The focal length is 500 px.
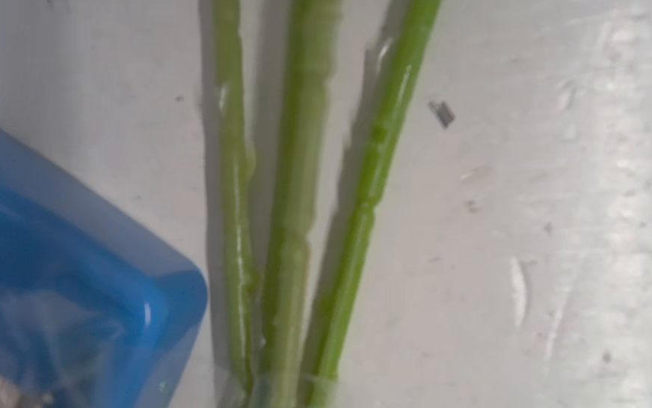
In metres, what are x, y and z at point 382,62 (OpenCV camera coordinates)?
(0.008, -0.021, 0.086)

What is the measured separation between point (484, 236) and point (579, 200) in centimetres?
1.5

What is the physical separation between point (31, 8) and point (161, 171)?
34 mm

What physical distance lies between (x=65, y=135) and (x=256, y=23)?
3.7cm

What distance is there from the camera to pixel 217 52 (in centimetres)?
8.3

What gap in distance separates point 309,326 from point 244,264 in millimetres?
15

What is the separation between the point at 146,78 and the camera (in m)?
0.08

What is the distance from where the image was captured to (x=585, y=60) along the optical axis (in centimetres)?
8.8

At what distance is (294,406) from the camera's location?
0.279 feet

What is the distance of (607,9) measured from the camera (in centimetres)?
8.8

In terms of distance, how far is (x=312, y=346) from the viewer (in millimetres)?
86

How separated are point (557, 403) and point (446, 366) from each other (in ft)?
0.06

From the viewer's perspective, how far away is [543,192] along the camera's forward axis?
89mm

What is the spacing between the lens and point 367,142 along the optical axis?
87mm

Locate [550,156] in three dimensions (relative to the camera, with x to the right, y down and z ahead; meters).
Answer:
(0.033, -0.006, 0.088)

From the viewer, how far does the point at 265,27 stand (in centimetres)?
8.5

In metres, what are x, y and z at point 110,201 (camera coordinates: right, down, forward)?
(-0.037, -0.001, 0.080)
